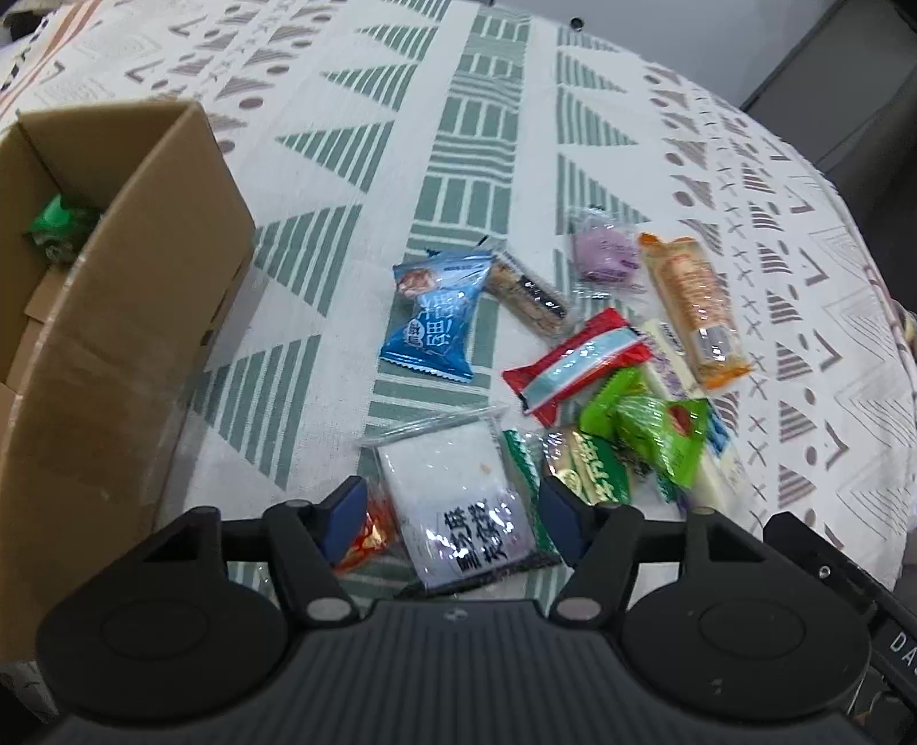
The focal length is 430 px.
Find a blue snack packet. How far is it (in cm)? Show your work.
Position in the image: (444, 285)
Endpoints: (425, 371), (443, 255)
Apparent span = √((443 - 425)² + (371 - 255)²) = 117 px
True span ≈ 5.5 cm
Depth = focal length × true span / apparent span = 430 × 5.5 / 117 = 20.2 cm
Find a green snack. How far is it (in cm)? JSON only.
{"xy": [666, 433], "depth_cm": 16.6}
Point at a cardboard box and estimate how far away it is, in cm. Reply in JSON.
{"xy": [103, 340], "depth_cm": 9.7}
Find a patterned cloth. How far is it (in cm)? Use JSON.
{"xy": [377, 130], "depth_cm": 24.4}
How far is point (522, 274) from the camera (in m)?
0.207
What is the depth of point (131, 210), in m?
0.093
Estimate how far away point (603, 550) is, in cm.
7.3
